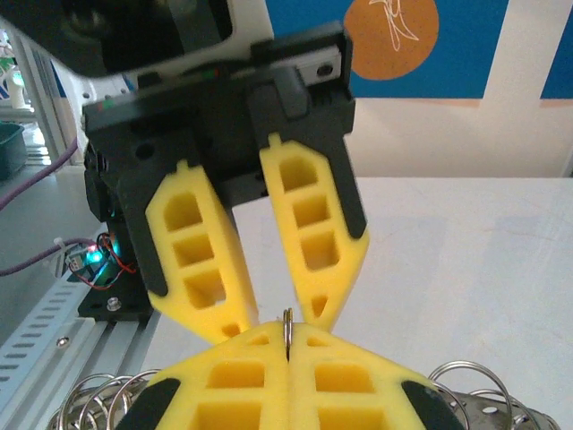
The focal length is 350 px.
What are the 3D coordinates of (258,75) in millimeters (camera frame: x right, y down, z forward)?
(-9, -45, 113)

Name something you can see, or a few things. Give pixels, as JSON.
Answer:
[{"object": "thin silvery keyring", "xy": [287, 320]}]

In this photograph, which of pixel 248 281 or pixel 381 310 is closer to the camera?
pixel 248 281

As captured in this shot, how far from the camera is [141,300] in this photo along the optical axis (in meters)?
0.344

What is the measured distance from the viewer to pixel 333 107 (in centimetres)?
13.4

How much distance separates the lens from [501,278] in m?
0.394

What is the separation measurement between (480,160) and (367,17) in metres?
0.358

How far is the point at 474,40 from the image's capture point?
0.592 m

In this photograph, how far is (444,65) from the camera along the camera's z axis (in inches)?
24.03

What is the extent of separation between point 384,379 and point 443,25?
2.185 ft

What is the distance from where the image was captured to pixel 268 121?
0.109 meters

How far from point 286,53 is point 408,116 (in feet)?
1.948

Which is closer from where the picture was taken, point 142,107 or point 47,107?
point 142,107

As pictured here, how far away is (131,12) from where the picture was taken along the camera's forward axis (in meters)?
0.075

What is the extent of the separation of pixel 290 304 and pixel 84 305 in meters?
0.201

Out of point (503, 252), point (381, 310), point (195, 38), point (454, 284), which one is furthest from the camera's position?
point (503, 252)

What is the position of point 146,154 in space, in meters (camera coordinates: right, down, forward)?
(-0.045, -0.020, 0.115)

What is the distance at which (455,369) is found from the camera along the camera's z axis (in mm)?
290
